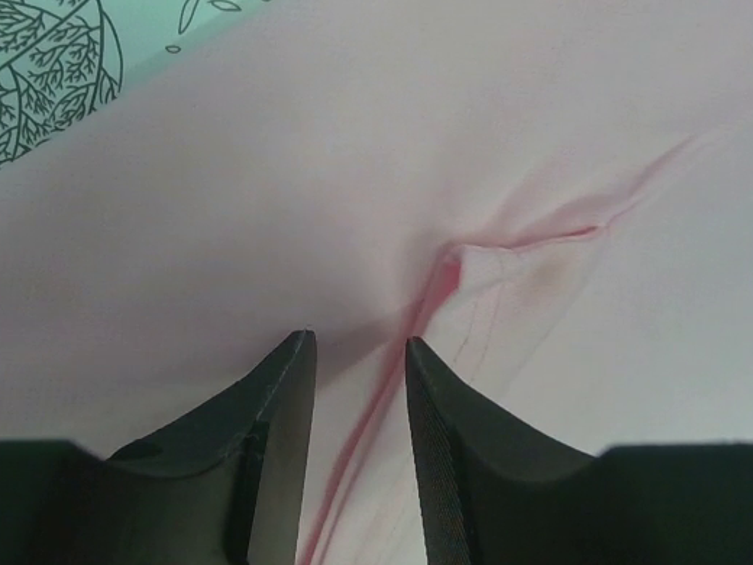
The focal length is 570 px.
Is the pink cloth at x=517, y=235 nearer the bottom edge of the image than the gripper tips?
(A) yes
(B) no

B

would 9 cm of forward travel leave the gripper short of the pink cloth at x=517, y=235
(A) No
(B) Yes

A

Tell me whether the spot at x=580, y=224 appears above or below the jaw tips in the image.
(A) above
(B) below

A

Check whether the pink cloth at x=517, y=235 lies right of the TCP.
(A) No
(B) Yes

B

